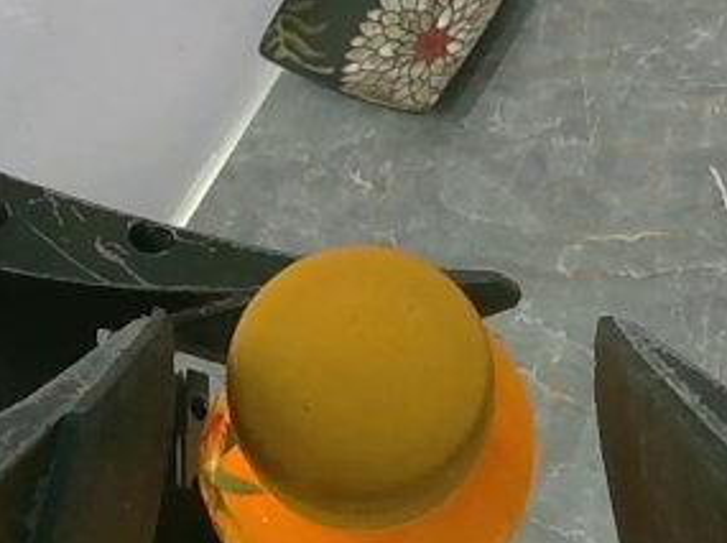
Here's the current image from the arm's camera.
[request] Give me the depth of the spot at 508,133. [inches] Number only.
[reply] 24.5
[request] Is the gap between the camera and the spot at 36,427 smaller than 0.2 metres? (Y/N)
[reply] Y
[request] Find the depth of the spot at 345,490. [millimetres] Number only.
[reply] 142
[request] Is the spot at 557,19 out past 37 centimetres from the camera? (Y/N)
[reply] Y
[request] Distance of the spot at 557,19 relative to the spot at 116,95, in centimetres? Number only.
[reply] 34.1
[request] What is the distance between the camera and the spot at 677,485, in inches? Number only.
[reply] 4.2
